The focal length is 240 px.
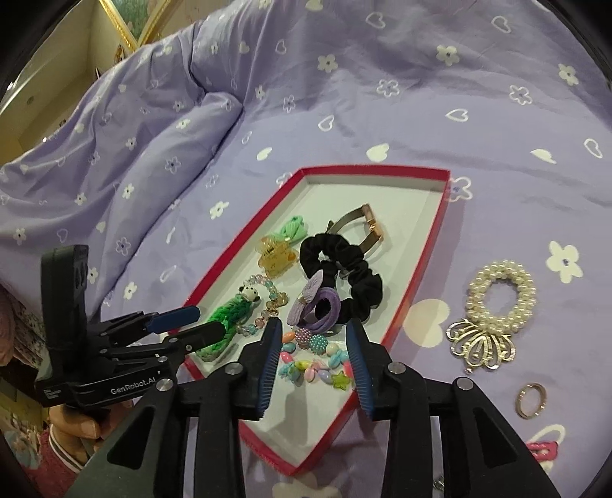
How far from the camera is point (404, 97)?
308 millimetres

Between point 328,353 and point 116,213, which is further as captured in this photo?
point 116,213

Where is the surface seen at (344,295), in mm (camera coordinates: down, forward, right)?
(28, 196, 28)

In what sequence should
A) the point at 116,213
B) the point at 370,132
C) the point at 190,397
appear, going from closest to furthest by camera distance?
the point at 190,397 < the point at 370,132 < the point at 116,213

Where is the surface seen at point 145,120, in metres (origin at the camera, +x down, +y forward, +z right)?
(-0.476, 0.530, -0.553)

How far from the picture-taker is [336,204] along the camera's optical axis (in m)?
0.28

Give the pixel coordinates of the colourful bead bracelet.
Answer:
(314, 366)

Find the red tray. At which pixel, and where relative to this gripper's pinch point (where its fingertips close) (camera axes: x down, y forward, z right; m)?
(399, 236), offset (-0.061, 0.080, 0.081)

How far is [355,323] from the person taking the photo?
0.11 m

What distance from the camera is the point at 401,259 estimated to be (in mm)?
192

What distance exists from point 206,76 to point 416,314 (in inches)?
34.42

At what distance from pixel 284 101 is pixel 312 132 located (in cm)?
15.8

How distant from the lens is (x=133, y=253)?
471 millimetres

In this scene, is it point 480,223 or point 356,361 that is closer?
point 356,361

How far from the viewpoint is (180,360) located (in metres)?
0.14

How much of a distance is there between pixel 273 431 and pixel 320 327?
0.09 m

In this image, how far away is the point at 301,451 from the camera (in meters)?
0.12

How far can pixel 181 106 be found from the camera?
62.4 cm

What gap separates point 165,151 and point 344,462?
703 mm
